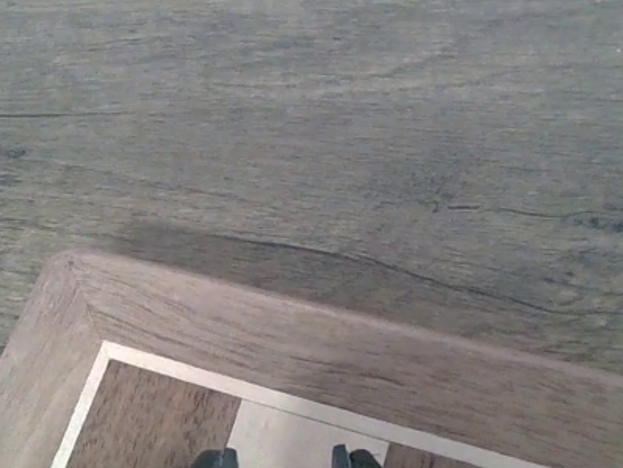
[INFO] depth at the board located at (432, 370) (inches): 5
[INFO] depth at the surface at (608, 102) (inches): 7
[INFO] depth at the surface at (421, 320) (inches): 6
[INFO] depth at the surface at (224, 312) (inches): 5
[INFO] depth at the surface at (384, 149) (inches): 7
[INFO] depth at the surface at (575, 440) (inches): 4
